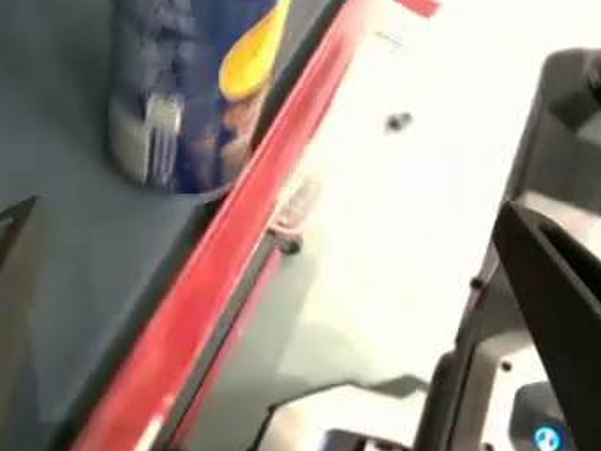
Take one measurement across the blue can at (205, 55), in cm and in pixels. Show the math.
Actual size ≈ 5.7 cm
Edges: (115, 52), (275, 58)
Size in pixels = √((275 − 115)² + (58 − 52)²) = 160 px
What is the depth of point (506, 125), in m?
1.707
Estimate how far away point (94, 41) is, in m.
0.290
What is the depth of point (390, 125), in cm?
159.6
